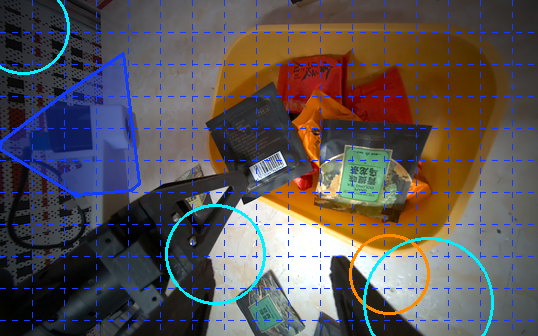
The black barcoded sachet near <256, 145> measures 8.0 centimetres across.
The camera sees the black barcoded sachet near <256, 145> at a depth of 19.3 centimetres.
